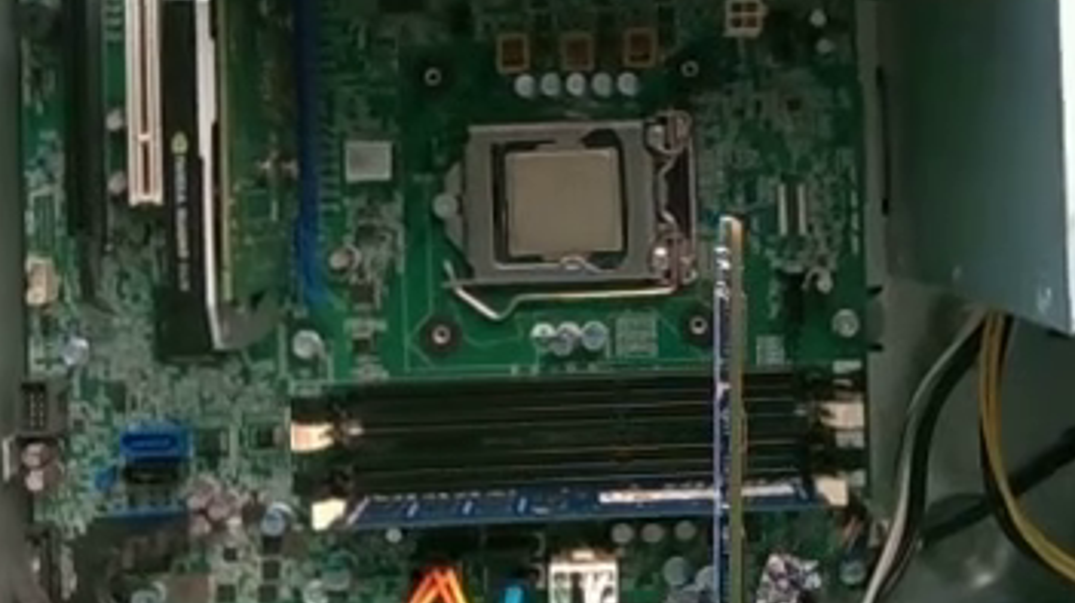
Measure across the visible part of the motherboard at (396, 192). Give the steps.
Physical size ≈ 24.3 cm
Opposite edges: (26, 192), (862, 192)
Apparent size = 862 - 26 = 836 px
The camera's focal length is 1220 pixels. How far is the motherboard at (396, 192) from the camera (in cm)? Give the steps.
Depth = focal length × physical size / apparent size = 1220 × 24.3 / 836 = 35.5 cm
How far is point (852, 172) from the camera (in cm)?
35.9
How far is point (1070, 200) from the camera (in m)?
0.22
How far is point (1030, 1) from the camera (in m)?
0.23
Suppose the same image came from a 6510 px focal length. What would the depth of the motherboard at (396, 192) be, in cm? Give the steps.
Depth = focal length × physical size / apparent size = 6510 × 24.3 / 836 = 189.2 cm
